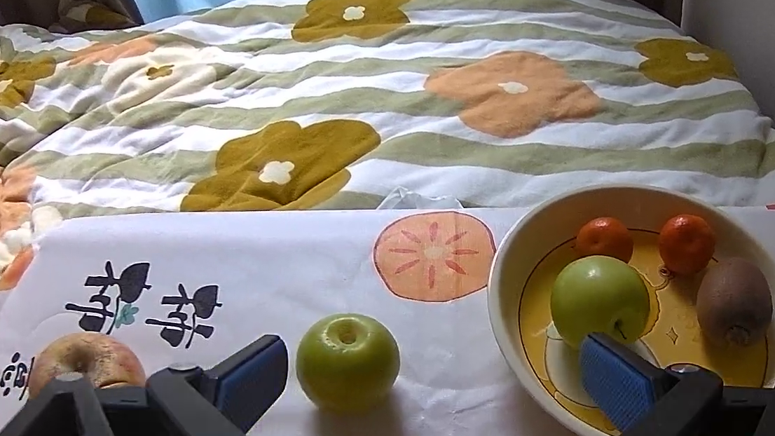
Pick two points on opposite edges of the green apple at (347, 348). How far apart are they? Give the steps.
True size ≈ 5.0 cm
Endpoints: (347, 313), (347, 411)
Apparent size = 411 - 313 = 98 px
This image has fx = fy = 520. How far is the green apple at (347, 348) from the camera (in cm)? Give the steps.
Depth = focal length * true size / apparent size = 520 * 5.0 / 98 = 26.5 cm
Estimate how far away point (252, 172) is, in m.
0.738
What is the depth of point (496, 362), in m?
0.290
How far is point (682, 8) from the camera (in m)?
1.315
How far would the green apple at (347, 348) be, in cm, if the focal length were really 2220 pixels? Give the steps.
Depth = focal length * true size / apparent size = 2220 * 5.0 / 98 = 113.3 cm
